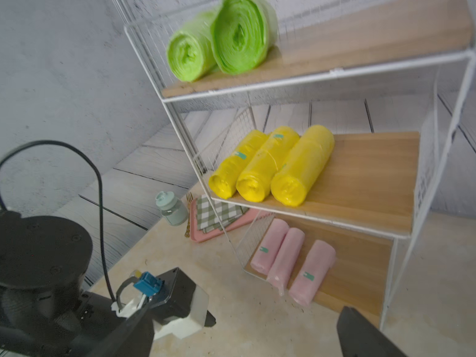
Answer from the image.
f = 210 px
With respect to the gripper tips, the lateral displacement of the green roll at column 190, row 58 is 66 millimetres to the left.
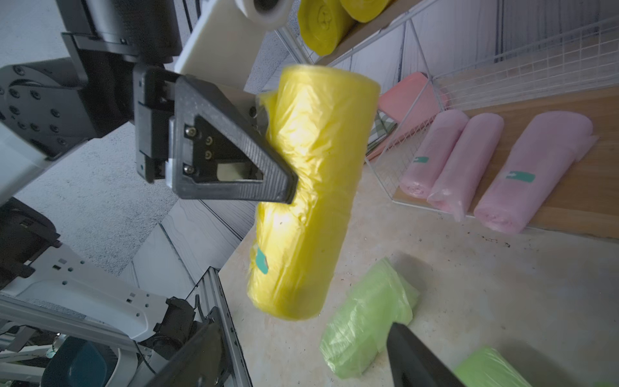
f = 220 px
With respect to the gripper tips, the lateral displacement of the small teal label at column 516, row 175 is 213 millimetres to the right.
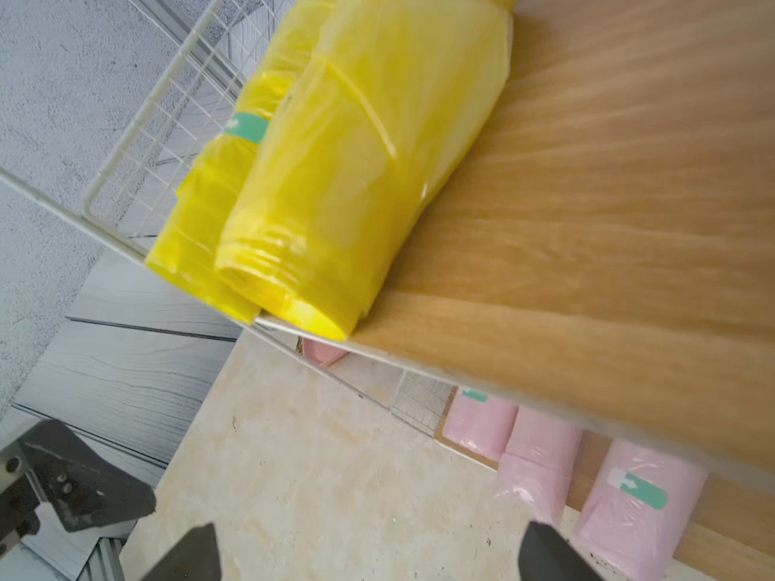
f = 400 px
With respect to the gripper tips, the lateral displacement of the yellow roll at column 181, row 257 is 67 millimetres to the left.
